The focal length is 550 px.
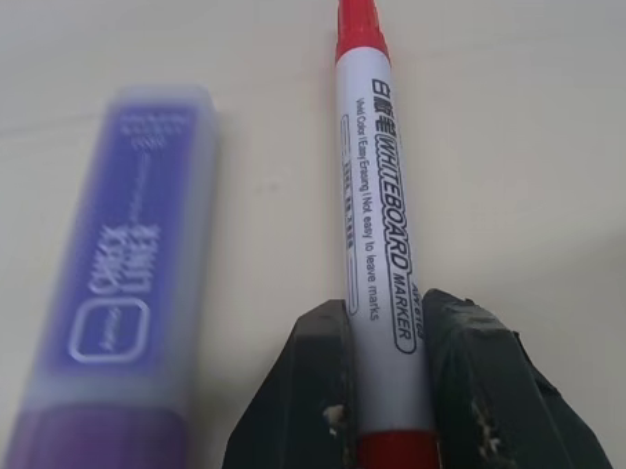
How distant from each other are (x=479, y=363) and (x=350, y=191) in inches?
2.08

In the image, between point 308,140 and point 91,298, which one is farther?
point 308,140

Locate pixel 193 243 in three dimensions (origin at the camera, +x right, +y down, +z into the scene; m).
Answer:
(-0.024, 0.002, 0.114)

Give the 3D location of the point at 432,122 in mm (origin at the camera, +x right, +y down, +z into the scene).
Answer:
(32, -30, 144)

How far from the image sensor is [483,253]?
0.116 metres

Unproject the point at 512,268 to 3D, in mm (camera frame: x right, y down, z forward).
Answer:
(42, 7, 114)

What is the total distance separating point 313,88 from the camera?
15.5cm

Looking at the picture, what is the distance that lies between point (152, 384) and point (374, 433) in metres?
0.037

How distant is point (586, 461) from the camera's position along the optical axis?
0.058m

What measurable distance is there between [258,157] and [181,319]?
5.4 centimetres

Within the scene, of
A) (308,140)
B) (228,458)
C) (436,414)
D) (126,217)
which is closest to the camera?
(228,458)

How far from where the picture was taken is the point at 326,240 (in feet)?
0.404

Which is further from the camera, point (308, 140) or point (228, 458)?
point (308, 140)

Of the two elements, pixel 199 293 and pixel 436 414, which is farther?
pixel 199 293

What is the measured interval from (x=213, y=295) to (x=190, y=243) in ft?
0.043

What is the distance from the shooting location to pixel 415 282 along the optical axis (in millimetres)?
100

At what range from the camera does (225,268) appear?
0.399 ft

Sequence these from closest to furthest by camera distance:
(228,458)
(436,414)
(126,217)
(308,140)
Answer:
1. (228,458)
2. (436,414)
3. (126,217)
4. (308,140)

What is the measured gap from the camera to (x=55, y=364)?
8.9 centimetres

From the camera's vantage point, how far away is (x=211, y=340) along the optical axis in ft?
0.366

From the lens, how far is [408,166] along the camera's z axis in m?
0.134

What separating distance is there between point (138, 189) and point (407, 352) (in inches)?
2.48

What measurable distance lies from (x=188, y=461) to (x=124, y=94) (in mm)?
105
